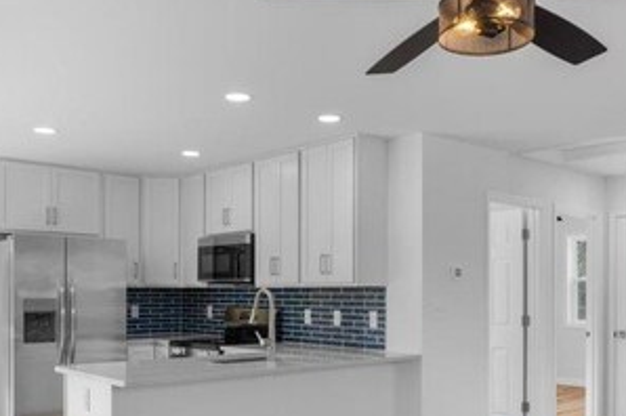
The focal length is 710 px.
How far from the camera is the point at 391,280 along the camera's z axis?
199 inches

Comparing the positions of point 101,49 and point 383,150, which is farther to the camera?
point 383,150

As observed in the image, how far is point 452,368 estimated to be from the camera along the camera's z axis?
16.2ft

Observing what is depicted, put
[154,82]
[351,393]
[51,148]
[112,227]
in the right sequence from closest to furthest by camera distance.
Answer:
1. [154,82]
2. [351,393]
3. [51,148]
4. [112,227]

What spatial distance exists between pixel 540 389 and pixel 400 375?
163 centimetres

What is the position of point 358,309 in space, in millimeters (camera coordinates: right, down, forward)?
(349, 782, 5312)

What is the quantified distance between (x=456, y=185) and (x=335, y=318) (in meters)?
1.41

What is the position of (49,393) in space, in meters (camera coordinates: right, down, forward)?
(-2.13, 1.52, 5.72)

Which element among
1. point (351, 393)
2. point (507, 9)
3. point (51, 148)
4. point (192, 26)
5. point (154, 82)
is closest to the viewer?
point (507, 9)

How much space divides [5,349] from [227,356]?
2209 millimetres

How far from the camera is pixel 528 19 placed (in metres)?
1.89

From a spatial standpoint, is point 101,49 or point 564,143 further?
point 564,143

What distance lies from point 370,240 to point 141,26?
243 centimetres

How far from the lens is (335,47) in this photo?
127 inches

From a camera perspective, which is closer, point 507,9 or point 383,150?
point 507,9

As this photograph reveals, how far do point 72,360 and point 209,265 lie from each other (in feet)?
4.49

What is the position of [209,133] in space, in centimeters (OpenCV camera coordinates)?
(-70, -49, 499)

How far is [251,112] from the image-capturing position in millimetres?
4418

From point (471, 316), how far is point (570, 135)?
4.77 ft

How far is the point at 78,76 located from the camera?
3.75 metres

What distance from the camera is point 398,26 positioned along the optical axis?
9.65 ft

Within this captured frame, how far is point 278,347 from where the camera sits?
5.67 metres

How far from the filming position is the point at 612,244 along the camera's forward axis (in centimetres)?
649
